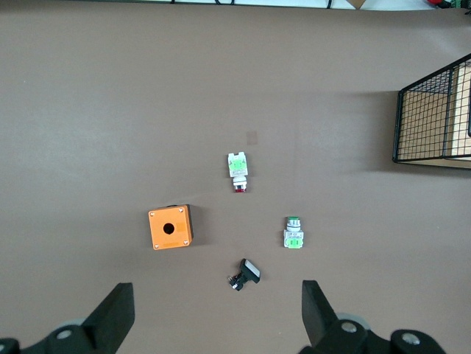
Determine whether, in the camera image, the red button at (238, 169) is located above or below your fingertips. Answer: above
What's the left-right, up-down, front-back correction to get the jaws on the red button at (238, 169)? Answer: 0.01 m to the right, then 0.05 m up, then 0.44 m forward
